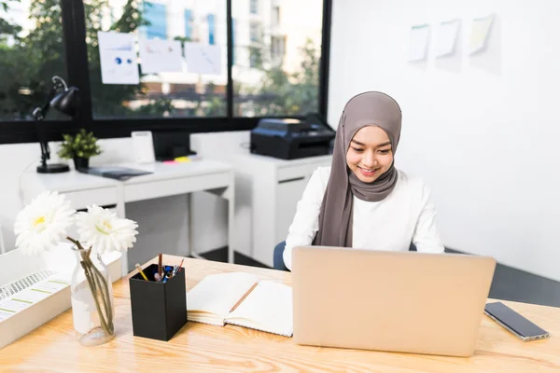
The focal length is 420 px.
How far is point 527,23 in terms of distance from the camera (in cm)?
249

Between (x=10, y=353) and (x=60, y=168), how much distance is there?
1.53m

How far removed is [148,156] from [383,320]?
2029mm

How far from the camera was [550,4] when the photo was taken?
240 cm

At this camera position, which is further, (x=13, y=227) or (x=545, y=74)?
(x=545, y=74)

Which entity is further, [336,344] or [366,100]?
[366,100]

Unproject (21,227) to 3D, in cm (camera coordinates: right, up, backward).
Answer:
(-47, -7, -76)

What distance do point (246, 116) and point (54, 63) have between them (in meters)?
1.35

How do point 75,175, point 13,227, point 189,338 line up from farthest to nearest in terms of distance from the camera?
point 75,175 → point 189,338 → point 13,227

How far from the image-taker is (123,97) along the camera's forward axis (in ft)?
8.76

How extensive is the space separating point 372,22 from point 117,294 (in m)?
2.95

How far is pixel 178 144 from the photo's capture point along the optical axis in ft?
8.91

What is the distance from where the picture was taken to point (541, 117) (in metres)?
2.50

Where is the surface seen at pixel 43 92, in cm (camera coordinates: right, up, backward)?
(-133, 53, -237)

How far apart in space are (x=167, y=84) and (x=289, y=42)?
1190 millimetres

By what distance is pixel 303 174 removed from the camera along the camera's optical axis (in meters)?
2.95

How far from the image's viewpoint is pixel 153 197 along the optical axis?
7.20 ft

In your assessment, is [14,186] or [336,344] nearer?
[336,344]

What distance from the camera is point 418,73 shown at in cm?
306

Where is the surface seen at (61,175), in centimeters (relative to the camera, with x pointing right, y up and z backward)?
(-110, 5, -211)

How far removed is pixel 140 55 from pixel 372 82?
1.77 metres

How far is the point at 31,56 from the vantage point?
2.31 m

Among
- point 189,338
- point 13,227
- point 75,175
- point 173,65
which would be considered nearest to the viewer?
point 13,227
